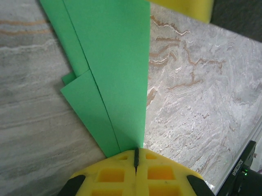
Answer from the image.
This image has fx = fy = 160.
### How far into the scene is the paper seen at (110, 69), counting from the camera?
2.7 in.

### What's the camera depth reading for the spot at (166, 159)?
3.0 in.

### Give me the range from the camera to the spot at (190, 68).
4.6 in.

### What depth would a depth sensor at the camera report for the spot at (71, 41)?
2.2 in.

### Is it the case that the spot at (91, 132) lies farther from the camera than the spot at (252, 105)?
No.

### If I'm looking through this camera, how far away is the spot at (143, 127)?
3.6 in.

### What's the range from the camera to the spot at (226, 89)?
6.9 in.

